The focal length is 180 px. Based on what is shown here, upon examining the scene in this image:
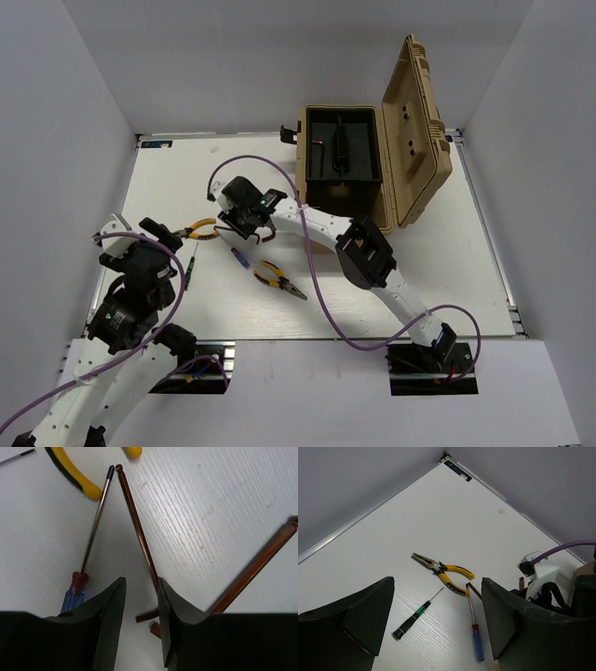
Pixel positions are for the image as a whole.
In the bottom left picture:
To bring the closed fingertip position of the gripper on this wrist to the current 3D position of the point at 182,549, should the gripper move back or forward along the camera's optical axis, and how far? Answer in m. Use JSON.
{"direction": "forward", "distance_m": 0.025}

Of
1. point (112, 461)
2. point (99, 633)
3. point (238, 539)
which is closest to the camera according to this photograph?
point (99, 633)

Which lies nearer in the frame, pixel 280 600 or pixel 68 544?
pixel 68 544

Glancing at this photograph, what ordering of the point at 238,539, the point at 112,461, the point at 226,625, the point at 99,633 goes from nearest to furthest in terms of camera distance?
the point at 226,625 < the point at 99,633 < the point at 112,461 < the point at 238,539

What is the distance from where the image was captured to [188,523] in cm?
16.9

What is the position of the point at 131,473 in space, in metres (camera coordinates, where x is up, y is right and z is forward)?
(0.076, -0.016, 0.157)

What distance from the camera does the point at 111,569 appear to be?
17.5cm

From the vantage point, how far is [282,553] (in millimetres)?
181

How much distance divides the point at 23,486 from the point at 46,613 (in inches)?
4.66

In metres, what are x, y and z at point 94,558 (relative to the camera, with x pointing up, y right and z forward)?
(0.003, -0.051, 0.171)

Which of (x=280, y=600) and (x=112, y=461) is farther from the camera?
(x=280, y=600)

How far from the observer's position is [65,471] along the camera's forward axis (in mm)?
146

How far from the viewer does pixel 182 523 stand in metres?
0.169

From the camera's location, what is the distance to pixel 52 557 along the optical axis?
16.9cm

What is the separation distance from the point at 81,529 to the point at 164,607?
0.113 metres

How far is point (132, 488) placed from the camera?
16.0cm

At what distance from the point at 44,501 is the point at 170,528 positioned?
0.375ft

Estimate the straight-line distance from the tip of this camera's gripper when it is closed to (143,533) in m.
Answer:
0.046

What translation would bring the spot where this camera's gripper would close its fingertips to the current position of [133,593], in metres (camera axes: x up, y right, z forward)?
(-0.015, -0.009, 0.032)

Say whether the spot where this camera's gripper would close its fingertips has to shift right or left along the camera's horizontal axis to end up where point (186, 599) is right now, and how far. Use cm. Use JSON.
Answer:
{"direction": "right", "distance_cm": 4.5}

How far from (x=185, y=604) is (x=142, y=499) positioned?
0.106 m

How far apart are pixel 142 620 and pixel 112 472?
0.142 m

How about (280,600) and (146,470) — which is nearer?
(146,470)

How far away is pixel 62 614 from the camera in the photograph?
7.6cm

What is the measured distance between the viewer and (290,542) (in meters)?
0.179

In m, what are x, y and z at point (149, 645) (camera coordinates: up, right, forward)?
(-0.090, 0.001, 0.196)

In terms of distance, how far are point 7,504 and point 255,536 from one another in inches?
8.98
